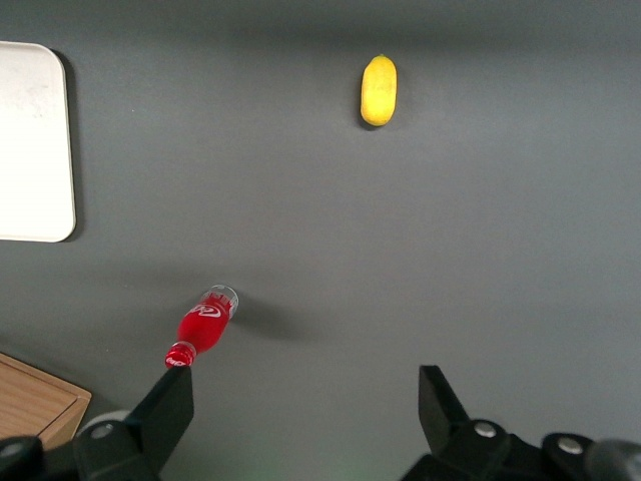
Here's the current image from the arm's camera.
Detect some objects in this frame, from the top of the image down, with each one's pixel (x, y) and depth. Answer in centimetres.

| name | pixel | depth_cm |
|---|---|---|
| yellow toy fruit | [378, 105] | 49.6 |
| white plastic tray | [37, 203] | 55.8 |
| red soda bottle | [202, 327] | 47.1 |
| wooden box | [33, 401] | 55.9 |

